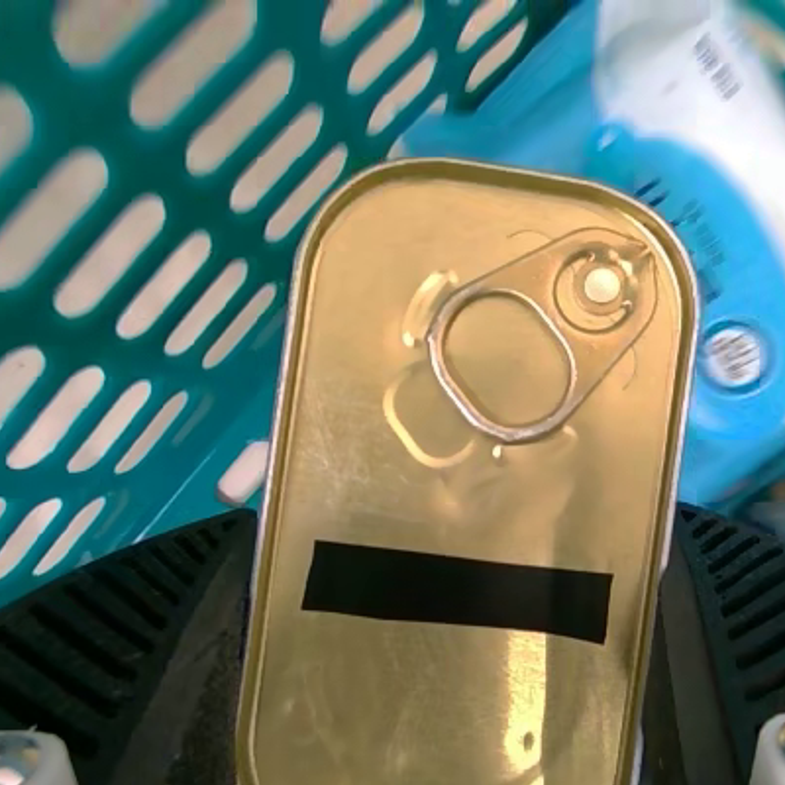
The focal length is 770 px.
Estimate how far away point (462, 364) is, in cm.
11.6
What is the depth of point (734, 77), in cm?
17.9
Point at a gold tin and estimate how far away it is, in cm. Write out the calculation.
Position in the image: (440, 729)
Opposite edges: (264, 504), (667, 558)
Apparent span = √((667 - 264)² + (558 - 504)²) = 407 px
Real span ≈ 6.0 cm
Depth = focal length × real span / apparent span = 770 × 6.0 / 407 = 11.4 cm
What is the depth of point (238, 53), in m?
0.121
